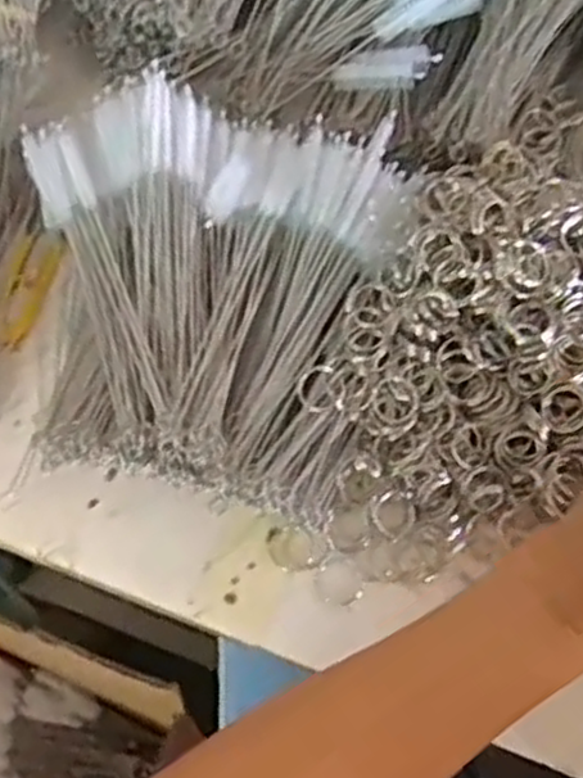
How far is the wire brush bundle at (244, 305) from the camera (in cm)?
50.9
